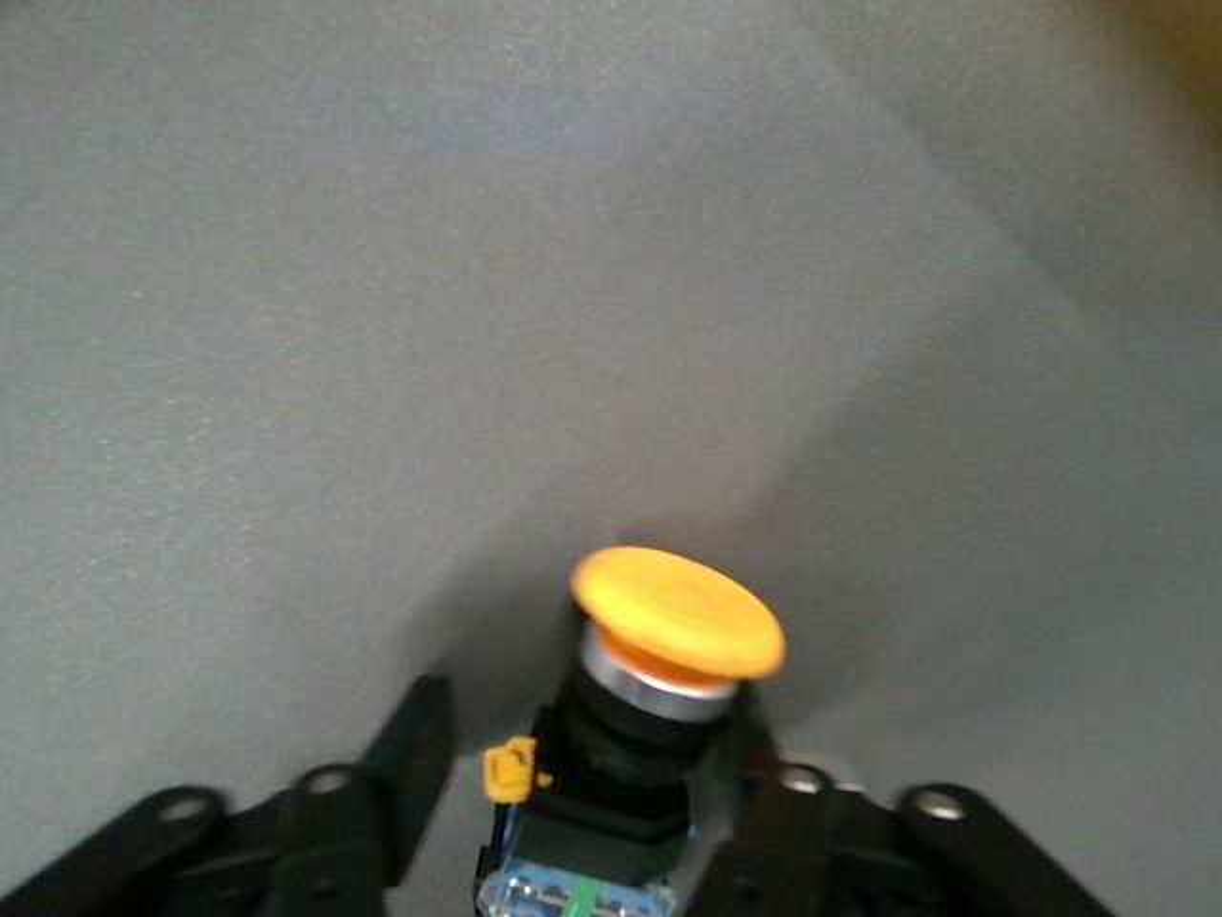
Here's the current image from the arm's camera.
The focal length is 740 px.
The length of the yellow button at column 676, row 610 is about 4.1 centimetres.
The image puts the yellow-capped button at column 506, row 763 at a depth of 13.1 centimetres.
